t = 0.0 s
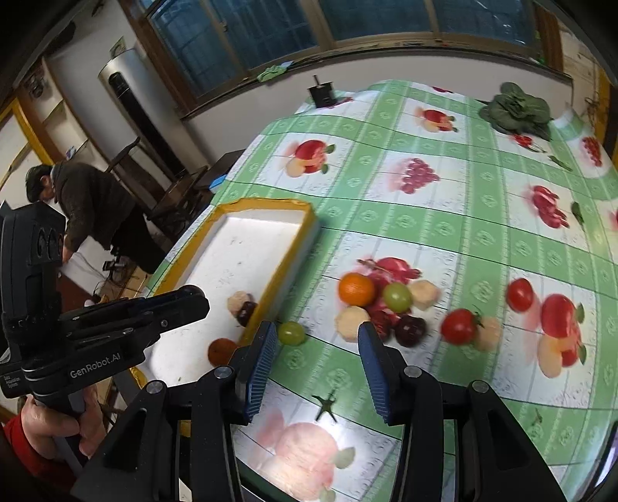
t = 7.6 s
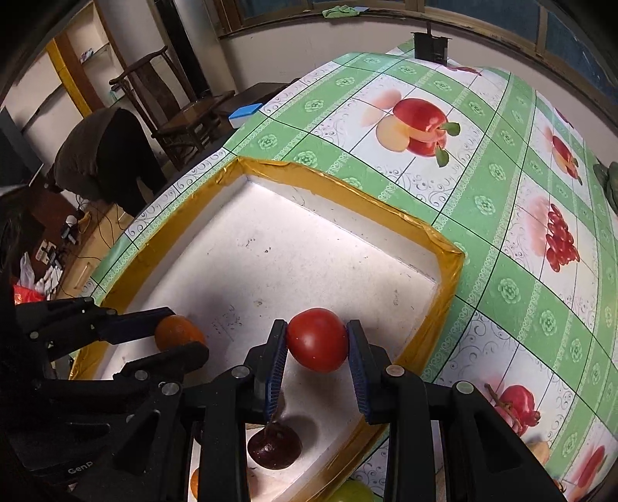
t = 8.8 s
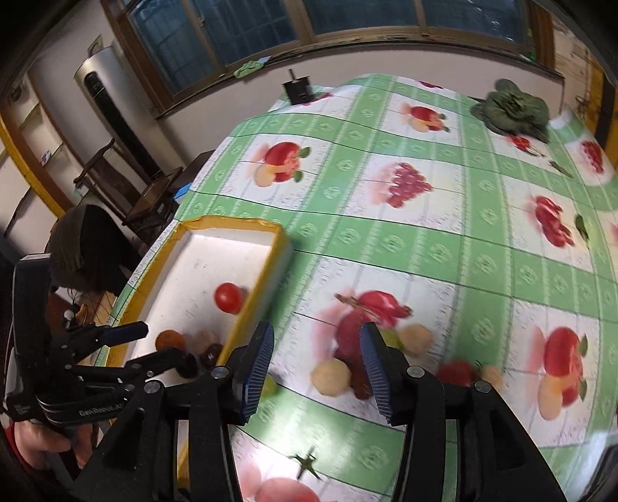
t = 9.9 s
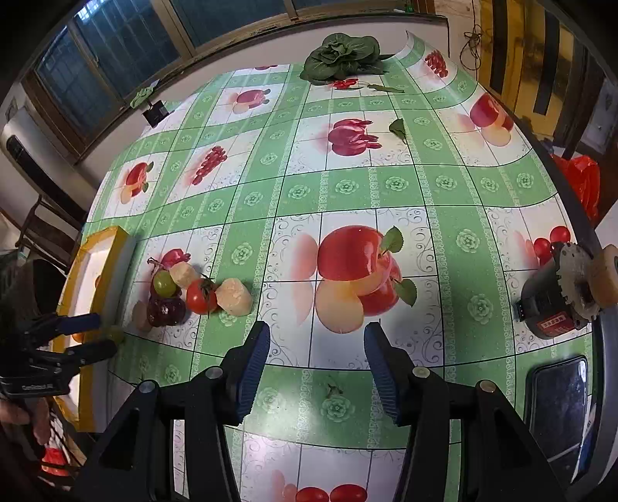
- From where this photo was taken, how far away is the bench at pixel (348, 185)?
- Somewhere near 0.22 m.
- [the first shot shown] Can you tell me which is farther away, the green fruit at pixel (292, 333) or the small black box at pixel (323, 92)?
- The small black box sits farther back.
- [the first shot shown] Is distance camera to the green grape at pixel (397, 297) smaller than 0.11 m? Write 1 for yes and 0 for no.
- 0
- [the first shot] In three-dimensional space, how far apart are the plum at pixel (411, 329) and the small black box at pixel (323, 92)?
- Approximately 0.53 m.
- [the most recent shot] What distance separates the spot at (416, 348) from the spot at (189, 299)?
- About 0.18 m, straight-line.
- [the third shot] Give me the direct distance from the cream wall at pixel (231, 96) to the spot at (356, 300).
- About 1.57 m.
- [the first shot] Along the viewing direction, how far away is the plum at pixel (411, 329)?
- It's about 0.18 m away.
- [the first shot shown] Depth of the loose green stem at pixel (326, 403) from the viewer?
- Approximately 0.19 m.
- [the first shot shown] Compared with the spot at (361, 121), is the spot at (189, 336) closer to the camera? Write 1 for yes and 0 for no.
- 1
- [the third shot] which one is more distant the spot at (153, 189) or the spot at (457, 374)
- The spot at (153, 189) sits farther back.
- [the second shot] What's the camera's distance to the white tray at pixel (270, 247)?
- It's about 0.17 m away.
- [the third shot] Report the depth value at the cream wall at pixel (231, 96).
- The camera is 1.17 m from the cream wall at pixel (231, 96).
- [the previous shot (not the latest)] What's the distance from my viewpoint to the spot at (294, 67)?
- Looks like 0.94 m.
